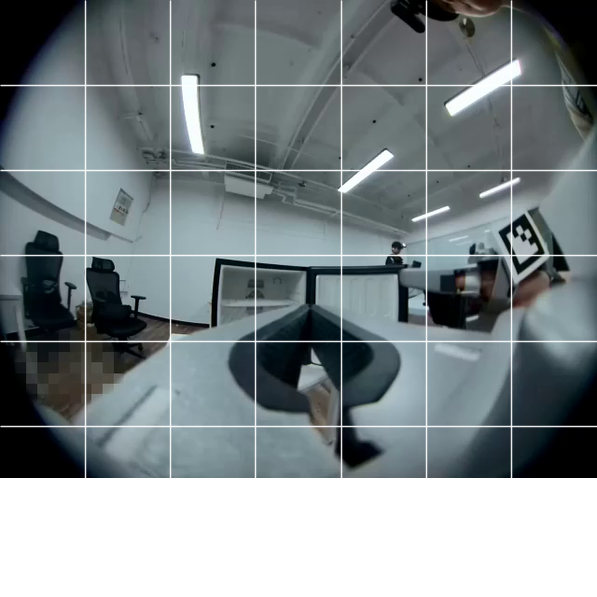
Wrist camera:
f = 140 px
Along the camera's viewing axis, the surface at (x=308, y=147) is 256 centimeters out.
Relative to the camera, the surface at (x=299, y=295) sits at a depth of 67 centimeters.
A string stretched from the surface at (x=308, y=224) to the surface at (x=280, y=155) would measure 179 centimeters.
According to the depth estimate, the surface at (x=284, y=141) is 228 centimeters from the camera.
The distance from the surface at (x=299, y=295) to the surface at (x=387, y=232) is 548 centimeters.
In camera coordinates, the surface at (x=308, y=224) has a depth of 362 centimeters.
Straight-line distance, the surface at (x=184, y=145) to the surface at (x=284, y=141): 191 centimeters.
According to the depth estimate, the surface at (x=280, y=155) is 251 centimeters from the camera.
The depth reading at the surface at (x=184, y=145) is 186 centimeters.
